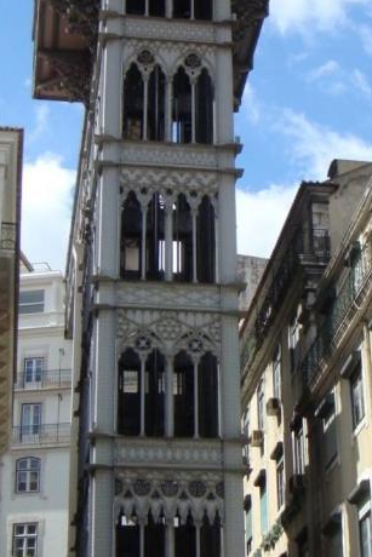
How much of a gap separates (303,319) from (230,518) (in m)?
7.30

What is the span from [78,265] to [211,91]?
31.1ft

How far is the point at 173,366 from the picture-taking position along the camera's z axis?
35.7m

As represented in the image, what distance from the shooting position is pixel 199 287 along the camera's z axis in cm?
3677

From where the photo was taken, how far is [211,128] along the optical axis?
39.3 m

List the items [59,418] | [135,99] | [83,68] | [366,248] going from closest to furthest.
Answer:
[366,248] → [135,99] → [83,68] → [59,418]

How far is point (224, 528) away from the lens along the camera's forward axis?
3409 cm

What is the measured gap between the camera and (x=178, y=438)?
34.8 m

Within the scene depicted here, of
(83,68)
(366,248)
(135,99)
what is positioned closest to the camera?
(366,248)

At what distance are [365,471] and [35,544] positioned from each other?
35900mm

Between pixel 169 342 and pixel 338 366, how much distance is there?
4.48 m

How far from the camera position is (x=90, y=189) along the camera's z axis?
41.7m

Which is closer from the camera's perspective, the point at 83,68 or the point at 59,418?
the point at 83,68

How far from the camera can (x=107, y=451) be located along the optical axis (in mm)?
34366

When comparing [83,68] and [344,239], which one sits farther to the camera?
[83,68]

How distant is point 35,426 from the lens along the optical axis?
226 feet

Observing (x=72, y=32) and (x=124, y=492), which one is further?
(x=72, y=32)

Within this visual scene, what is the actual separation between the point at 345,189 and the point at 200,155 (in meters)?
4.61

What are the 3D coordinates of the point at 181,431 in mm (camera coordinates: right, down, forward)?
(-119, 3931, 35321)

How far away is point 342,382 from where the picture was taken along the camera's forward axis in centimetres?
3497

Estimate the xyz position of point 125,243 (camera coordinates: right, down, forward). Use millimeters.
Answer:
(-1657, -950, 37731)

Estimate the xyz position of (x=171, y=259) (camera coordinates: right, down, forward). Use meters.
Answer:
(-0.39, -0.51, 37.23)

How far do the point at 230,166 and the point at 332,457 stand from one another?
28.4 ft
